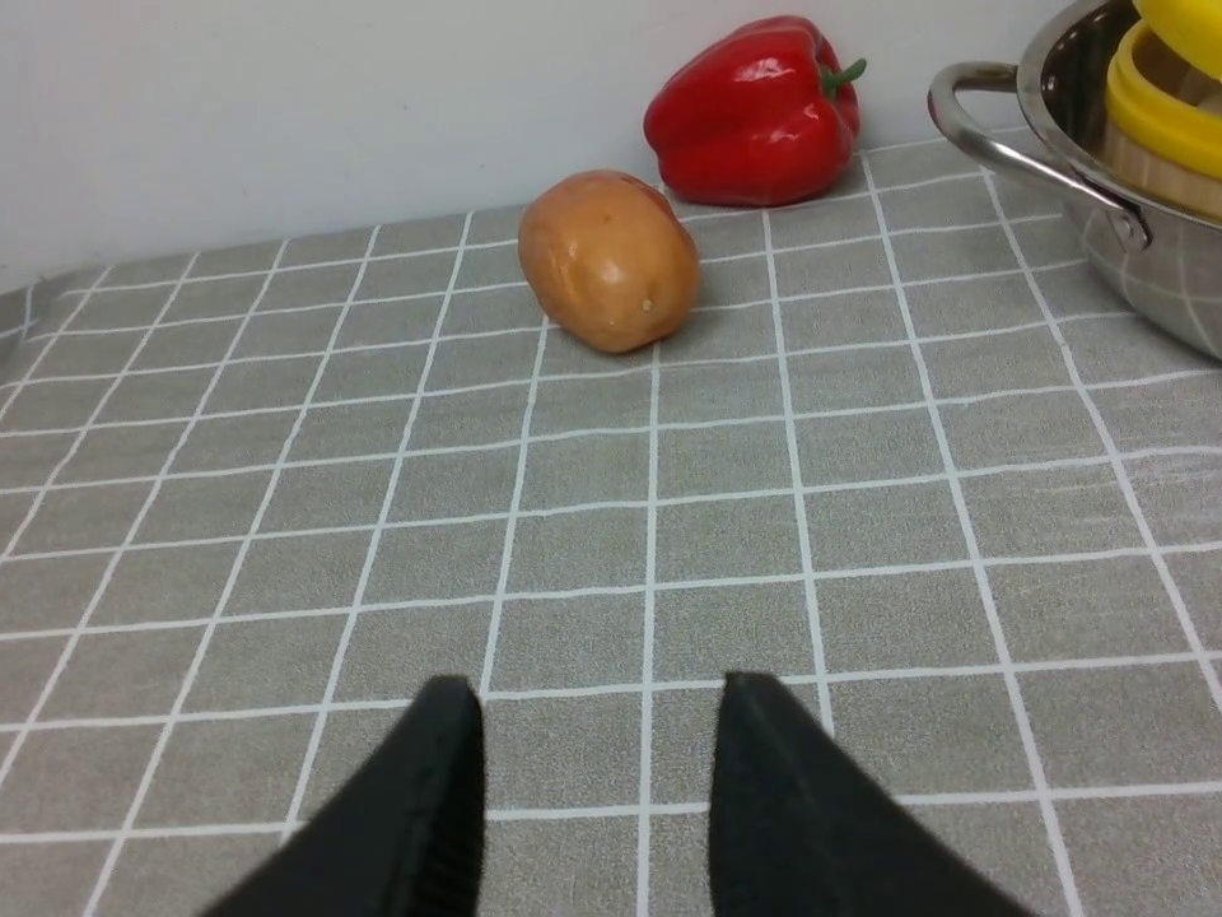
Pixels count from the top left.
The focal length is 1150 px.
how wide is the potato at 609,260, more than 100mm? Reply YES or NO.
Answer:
NO
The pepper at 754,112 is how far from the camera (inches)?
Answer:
18.6in
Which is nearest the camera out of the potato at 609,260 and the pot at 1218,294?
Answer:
the pot
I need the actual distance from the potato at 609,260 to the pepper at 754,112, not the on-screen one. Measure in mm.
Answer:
116mm
